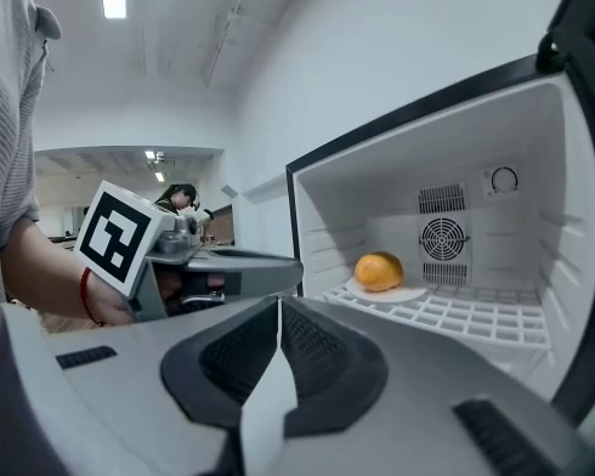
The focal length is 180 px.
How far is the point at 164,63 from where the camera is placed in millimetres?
1449

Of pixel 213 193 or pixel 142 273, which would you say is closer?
pixel 142 273

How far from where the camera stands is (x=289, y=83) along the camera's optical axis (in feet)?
4.016

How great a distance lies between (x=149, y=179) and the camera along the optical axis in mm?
3854

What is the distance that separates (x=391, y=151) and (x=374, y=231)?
0.257 meters

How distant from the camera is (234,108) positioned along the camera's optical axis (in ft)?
7.459

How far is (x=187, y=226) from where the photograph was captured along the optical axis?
162mm

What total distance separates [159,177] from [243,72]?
3522 mm

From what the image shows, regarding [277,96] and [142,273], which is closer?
[142,273]

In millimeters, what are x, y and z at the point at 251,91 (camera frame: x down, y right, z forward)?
(-1782, -530, 1775)

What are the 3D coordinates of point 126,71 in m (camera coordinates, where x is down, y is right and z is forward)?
(-2.224, -2.327, 1.243)

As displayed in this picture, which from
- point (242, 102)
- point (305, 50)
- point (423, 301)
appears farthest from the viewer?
point (242, 102)

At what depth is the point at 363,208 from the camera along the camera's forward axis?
447 mm

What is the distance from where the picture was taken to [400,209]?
38.5 centimetres

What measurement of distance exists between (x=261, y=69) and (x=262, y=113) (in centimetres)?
57.5

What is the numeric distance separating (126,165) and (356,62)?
5502 millimetres

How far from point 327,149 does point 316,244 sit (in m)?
0.179

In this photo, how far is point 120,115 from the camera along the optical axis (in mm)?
1376

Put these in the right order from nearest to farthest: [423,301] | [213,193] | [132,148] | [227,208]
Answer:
1. [423,301]
2. [132,148]
3. [227,208]
4. [213,193]

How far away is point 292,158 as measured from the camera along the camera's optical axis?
4.580 ft

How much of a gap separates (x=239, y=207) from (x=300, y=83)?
1.684 meters

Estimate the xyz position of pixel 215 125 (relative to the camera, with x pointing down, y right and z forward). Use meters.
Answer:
(-1.574, -1.149, 2.136)

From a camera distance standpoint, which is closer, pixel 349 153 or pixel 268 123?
pixel 349 153
